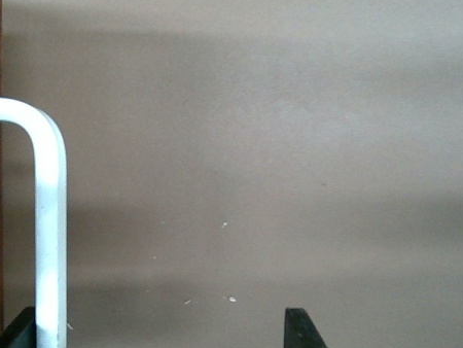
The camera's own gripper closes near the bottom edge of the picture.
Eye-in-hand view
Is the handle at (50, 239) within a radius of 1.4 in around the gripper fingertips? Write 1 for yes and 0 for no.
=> 0
